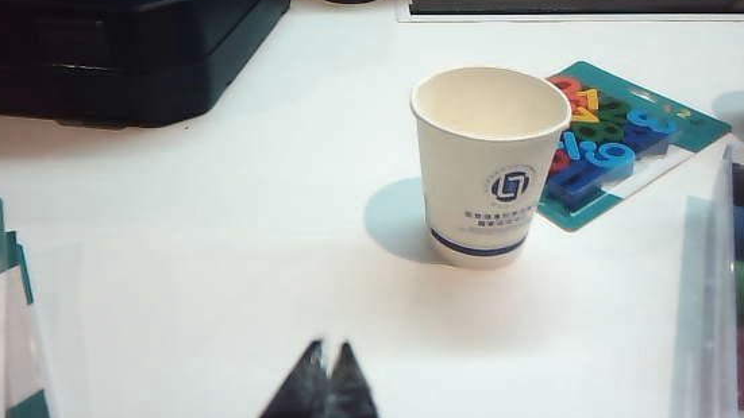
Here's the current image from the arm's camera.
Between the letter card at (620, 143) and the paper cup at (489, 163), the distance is 16.4 cm.
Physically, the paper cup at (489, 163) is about 9.8 cm in length.
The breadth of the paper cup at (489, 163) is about 6.2 cm.
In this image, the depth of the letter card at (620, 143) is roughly 39.6 cm.
